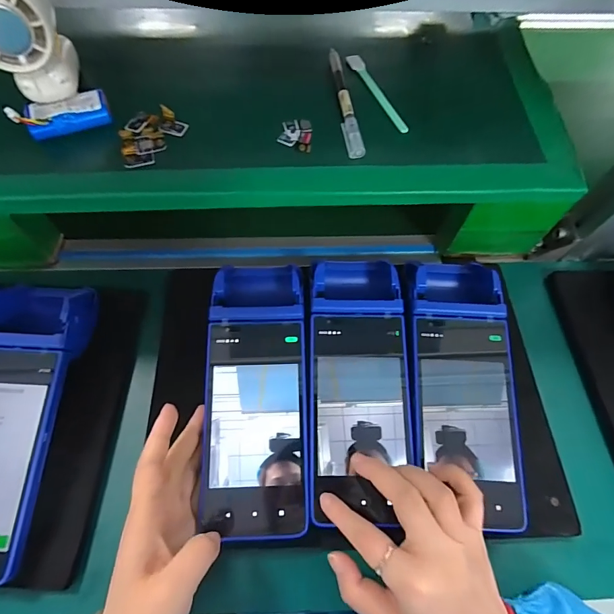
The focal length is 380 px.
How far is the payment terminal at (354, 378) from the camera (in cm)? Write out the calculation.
Edges: (372, 261), (372, 522)
Real span ≈ 21.8 cm
Span in the image = 522 - 261 = 261 px
Depth = focal length × real span / span in the image = 380 × 21.8 / 261 = 31.7 cm
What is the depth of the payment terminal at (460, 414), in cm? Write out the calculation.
Edges: (461, 264), (487, 531)
Real span ≈ 22.7 cm
Span in the image = √((487 - 461)² + (531 - 264)²) = 268 px
Depth = focal length × real span / span in the image = 380 × 22.7 / 268 = 32.2 cm
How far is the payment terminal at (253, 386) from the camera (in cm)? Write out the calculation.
Edges: (253, 267), (252, 539)
Real span ≈ 22.6 cm
Span in the image = √((253 - 252)² + (539 - 267)²) = 272 px
Depth = focal length × real span / span in the image = 380 × 22.6 / 272 = 31.6 cm
